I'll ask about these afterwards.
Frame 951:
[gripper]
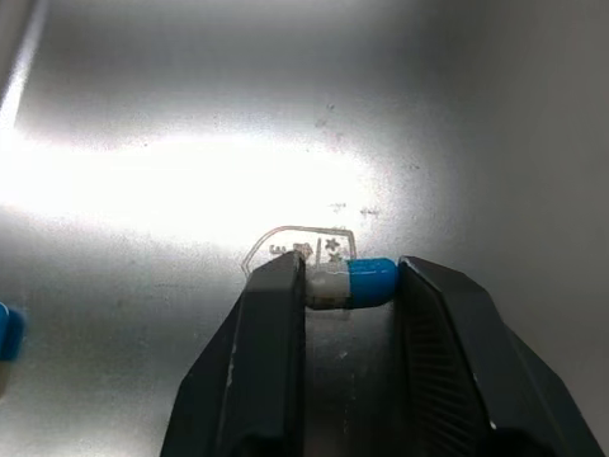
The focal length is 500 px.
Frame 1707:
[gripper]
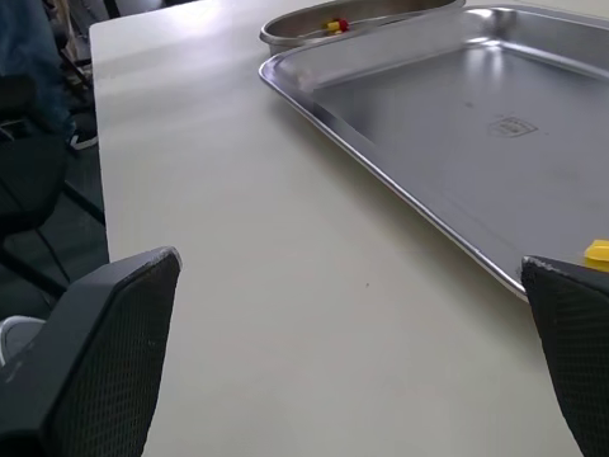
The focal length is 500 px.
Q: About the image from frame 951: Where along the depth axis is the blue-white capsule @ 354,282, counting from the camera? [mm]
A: Around 96 millimeters.
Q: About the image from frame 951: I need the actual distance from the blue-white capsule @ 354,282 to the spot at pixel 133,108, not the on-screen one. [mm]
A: I'd say 67 millimeters.
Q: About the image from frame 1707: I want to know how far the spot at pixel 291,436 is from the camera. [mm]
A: That's 134 millimeters.
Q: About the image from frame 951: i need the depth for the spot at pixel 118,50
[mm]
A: Roughly 122 millimeters.
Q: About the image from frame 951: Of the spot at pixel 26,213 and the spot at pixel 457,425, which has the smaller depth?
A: the spot at pixel 457,425
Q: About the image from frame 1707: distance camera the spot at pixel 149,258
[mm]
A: Roughly 88 millimeters from the viewpoint.
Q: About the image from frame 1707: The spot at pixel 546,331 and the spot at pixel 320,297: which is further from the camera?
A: That's the spot at pixel 320,297.
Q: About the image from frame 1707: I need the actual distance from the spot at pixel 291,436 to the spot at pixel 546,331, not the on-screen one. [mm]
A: Approximately 75 millimeters.
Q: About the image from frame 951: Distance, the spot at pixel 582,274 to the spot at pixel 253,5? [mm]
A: Straight line: 104 millimeters.
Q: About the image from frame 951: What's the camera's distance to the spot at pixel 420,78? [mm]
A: I'd estimate 123 millimeters.
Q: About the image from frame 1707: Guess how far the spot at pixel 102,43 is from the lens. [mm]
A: Maybe 575 millimeters.
